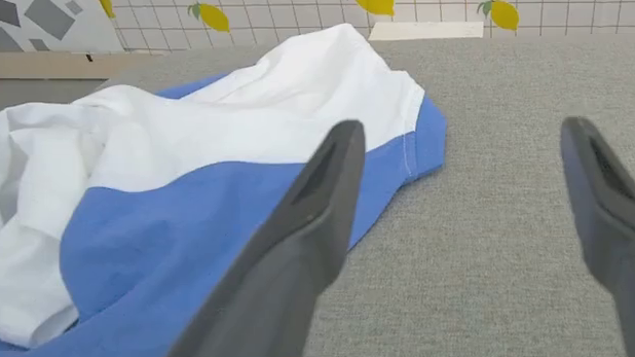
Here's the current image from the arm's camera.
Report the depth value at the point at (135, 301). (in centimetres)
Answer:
24.4cm
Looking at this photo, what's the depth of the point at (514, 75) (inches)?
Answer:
14.4in
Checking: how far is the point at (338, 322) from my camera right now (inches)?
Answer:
9.8in
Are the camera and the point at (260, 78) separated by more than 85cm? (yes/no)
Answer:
No
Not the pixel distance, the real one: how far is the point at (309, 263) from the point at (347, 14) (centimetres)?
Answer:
96.4cm
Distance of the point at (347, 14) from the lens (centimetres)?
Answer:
98.5cm
